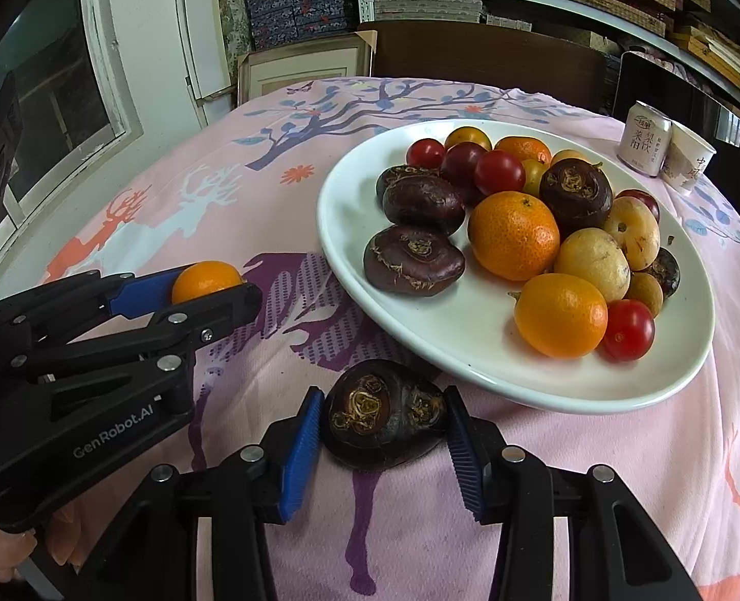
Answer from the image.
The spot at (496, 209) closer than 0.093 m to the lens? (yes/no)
No
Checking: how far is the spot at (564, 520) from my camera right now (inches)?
Approx. 3.3 in
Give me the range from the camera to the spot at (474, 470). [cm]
Approx. 7.3 cm
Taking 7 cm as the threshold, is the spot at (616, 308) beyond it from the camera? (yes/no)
Yes
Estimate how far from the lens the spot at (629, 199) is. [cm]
Approx. 12.0 cm
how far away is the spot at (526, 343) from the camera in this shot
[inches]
Approx. 5.0 in
